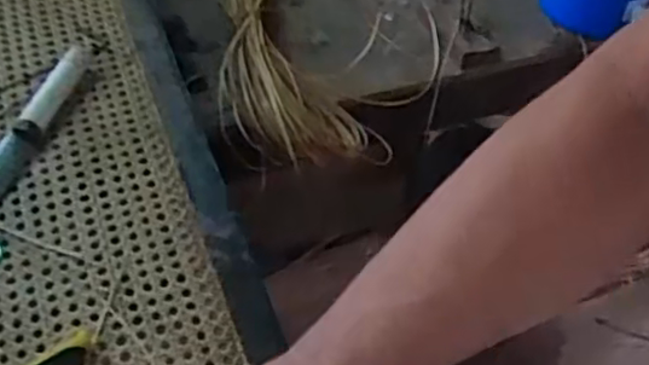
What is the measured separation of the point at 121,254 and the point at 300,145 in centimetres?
23.9

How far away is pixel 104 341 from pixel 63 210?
126mm

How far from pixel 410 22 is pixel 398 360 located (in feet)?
2.316

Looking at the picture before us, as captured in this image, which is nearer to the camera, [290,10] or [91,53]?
[91,53]

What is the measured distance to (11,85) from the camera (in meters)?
0.729

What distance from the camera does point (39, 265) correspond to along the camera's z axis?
609 mm

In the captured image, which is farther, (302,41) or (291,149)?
(302,41)

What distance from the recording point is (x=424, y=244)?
332 mm

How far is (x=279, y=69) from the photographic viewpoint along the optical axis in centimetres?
86.5

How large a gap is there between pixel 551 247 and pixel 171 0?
0.761 metres

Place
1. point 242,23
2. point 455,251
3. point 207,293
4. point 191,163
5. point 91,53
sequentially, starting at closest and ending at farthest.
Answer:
point 455,251, point 207,293, point 191,163, point 91,53, point 242,23

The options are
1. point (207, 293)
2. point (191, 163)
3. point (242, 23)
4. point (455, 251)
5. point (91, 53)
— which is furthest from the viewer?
point (242, 23)

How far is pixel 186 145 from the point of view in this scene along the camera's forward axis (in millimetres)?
697

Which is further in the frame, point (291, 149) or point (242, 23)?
point (242, 23)

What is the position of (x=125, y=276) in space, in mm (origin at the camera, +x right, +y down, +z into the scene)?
(-147, 69, 605)

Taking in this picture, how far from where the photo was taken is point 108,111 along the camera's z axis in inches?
28.12

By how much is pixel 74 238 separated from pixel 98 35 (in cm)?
24.7

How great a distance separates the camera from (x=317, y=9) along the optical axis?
1.001 metres

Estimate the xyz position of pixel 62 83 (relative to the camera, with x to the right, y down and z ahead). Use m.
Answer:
(-0.232, -0.089, 0.719)

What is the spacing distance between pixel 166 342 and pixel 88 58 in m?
0.310

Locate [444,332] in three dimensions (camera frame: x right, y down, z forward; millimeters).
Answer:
(52, 65, 337)

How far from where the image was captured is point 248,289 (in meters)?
0.615

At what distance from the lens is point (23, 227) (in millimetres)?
629
